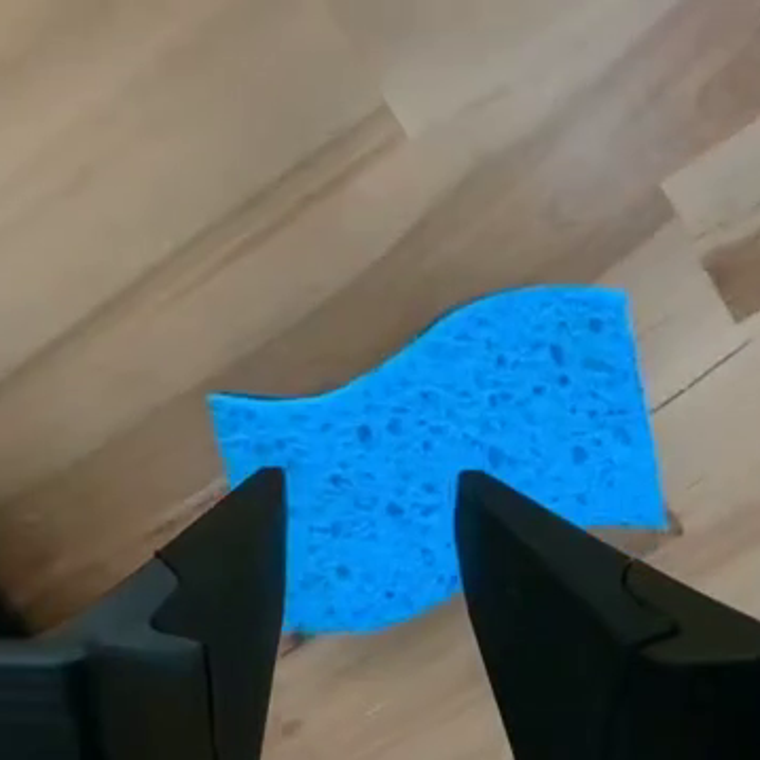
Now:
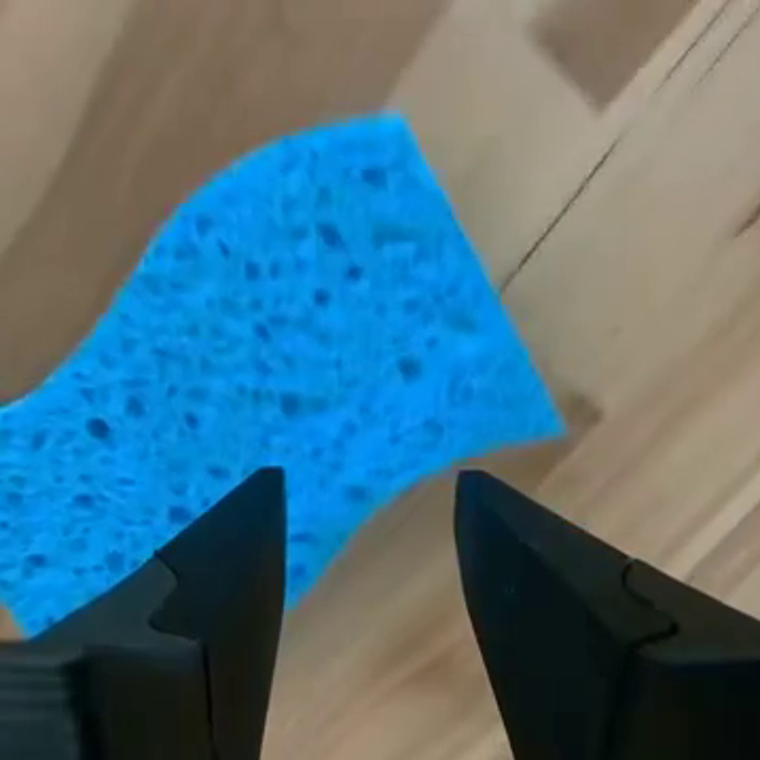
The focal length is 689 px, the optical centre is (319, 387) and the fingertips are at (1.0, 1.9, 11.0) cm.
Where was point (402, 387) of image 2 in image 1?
[570, 465]
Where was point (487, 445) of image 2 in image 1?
[611, 522]
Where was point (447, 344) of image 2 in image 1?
[607, 445]
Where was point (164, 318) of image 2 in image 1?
[433, 373]
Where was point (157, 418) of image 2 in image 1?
[405, 437]
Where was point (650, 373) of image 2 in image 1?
[726, 511]
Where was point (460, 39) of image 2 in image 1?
[656, 254]
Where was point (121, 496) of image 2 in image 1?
[361, 484]
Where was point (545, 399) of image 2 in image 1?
[658, 502]
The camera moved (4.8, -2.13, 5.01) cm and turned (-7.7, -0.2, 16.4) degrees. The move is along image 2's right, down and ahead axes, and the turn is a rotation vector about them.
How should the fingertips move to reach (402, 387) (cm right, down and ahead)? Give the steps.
Match in image 1: (570, 465)
Lens distortion: small
With the camera's turn undone = (570, 465) rotated by (7.7, 0.2, -16.4) degrees = (572, 299)
Disparity in x = 572 - 402 = 170 px
Pixels from centre = 572 - 319 = 253 px
Depth = (focal length × move right - pixels from centre × move ahead) / disparity = (689 × 4.8 - 253 × 5.01) / 170 = (3307.2 - 1267.53) / 170 = 2039.67 / 170 = 12.0 cm
Right of the camera = (x - centre x) × depth / focal length = (402 - 319) × 12.0 / 689 = 1.4 cm
Down from the camera = (y - centre y) × depth / focal length = (387 - 387) × 12.0 / 689 = 0.0 cm
Offset = (right, down, depth) - fingertips = (1.4, 0.0, 12.0) - (1.0, 1.9, 11.0) = (0.4, -1.9, 1.0) cm
Between the fingers? no
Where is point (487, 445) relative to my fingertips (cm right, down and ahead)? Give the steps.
Match in image 1: (611, 522)
Lens distortion: small
With the camera's turn undone = (611, 522) rotated by (7.7, 0.2, -16.4) degrees = (624, 342)
Disparity in x = 624 - 487 = 137 px
Pixels from centre = 624 - 319 = 305 px
Depth = (focal length × move right - pixels from centre × move ahead) / disparity = (689 × 4.8 - 305 × 5.01) / 137 = (3307.2 - 1528.05) / 137 = 1779.15 / 137 = 13.0 cm
Right of the camera = (x - centre x) × depth / focal length = (487 - 319) × 13.0 / 689 = 3.2 cm
Down from the camera = (y - centre y) × depth / focal length = (445 - 387) × 13.0 / 689 = 1.1 cm
Offset = (right, down, depth) - fingertips = (3.2, 1.1, 13.0) - (1.0, 1.9, 11.0) = (2.2, -0.8, 2.0) cm
Between the fingers? no
